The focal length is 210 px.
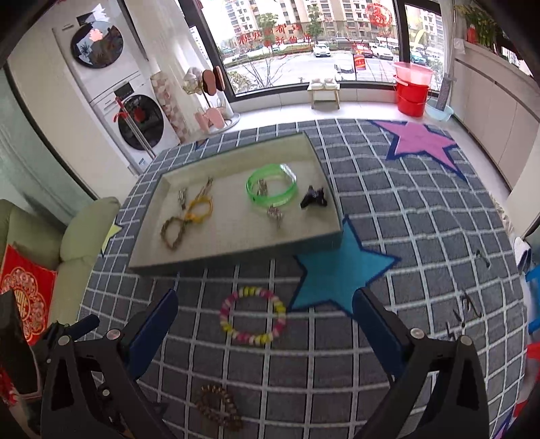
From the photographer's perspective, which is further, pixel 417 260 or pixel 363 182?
pixel 363 182

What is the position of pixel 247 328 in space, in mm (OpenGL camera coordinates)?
(-17, -103, -202)

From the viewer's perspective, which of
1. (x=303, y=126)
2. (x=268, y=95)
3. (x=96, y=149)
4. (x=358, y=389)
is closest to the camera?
(x=358, y=389)

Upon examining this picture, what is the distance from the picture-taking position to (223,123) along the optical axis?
1.69 metres

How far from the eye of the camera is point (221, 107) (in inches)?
66.75

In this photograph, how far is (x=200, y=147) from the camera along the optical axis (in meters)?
0.46

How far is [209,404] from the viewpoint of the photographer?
156mm

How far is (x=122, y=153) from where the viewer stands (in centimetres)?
118.9

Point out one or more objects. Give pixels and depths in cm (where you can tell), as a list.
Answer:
- pink-and-yellow bead bracelet (253, 315)
- gold chain bracelet (172, 231)
- brown bead bracelet (219, 407)
- red bucket (411, 91): 104.9 cm
- green bangle (271, 188)
- yellow cord bracelet (199, 209)

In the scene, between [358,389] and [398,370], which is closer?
[398,370]

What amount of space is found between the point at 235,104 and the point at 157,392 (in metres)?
2.23

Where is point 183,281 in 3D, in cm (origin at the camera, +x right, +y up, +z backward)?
(-10.7, -6.8, -25.5)

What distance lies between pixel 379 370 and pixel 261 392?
11.6 centimetres

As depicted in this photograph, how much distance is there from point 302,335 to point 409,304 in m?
0.12

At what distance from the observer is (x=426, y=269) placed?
0.18 metres

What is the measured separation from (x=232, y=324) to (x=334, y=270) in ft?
0.41

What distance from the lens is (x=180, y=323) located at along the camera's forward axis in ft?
0.73

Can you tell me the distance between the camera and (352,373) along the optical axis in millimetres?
148
